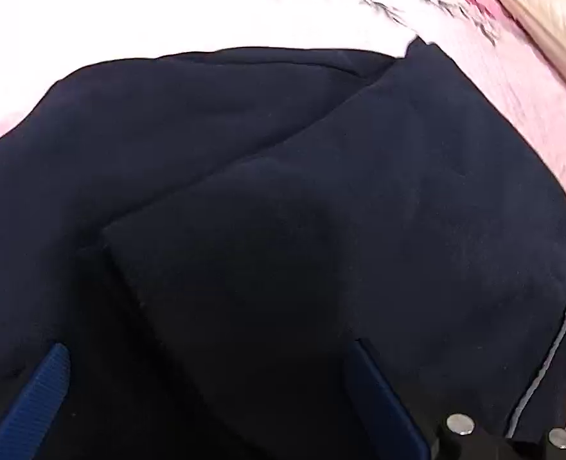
Q: Which object lies further away from the lens, point (267, 396) or point (239, 78)?
A: Looks like point (239, 78).
Q: Tell me the distance between the camera and point (353, 5). A rough figure will do.
A: Looks like 296mm.
Q: How far off is point (40, 203) from point (353, 5)? A rough figure will do.
A: Estimated: 297mm.
Q: So which is further, point (166, 62) or point (497, 390)?
A: It's point (166, 62).
